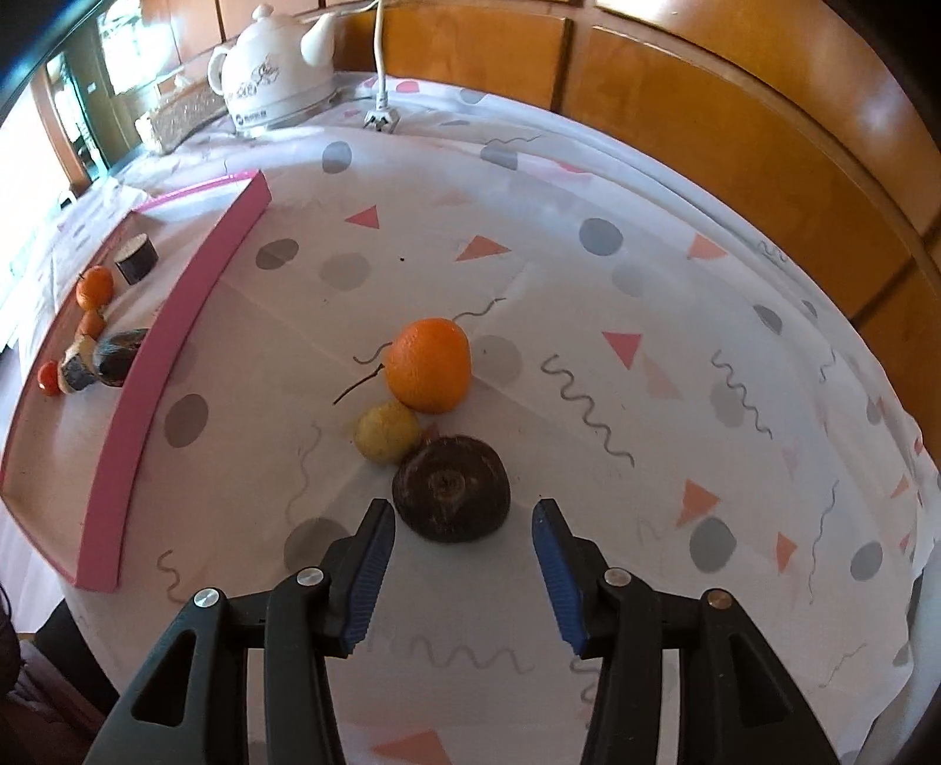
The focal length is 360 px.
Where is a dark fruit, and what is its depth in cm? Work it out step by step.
Pixel: (452, 484)
Edge pixels: (392, 493), (509, 486)
Span in pixels = √((509 - 392)² + (493 - 486)²) = 117 px
Physical span ≈ 4.5 cm
Depth = focal length · physical span / span in pixels = 360 · 4.5 / 117 = 13.8 cm
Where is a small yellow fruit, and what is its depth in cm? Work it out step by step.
Pixel: (387, 431)
Edge pixels: (362, 454), (411, 410)
Span in pixels = √((411 - 362)² + (454 - 410)²) = 66 px
Physical span ≈ 2.7 cm
Depth = focal length · physical span / span in pixels = 360 · 2.7 / 66 = 14.7 cm
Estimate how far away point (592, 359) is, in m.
0.186
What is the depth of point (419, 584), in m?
0.135
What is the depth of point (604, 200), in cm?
21.0
